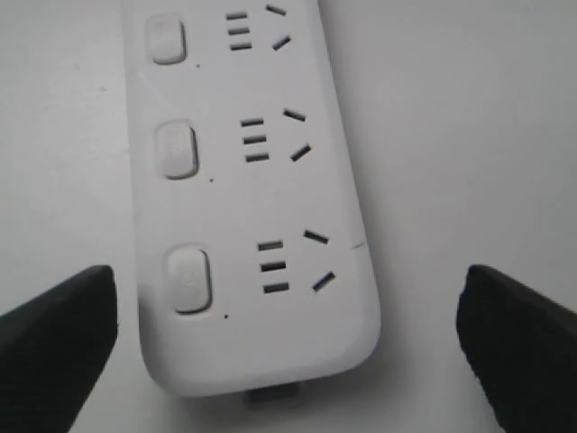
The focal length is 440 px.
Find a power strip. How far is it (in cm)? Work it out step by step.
Position in the image: (259, 295)
Endpoints: (134, 199), (354, 187)
Apparent size = √((354 − 134)² + (199 − 187)²) = 220 px
True size ≈ 6.5 cm
Distance = focal length × true size / apparent size = 440 × 6.5 / 220 = 13.0 cm
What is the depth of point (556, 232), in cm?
16.3
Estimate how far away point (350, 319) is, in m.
0.121
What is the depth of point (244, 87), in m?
0.139
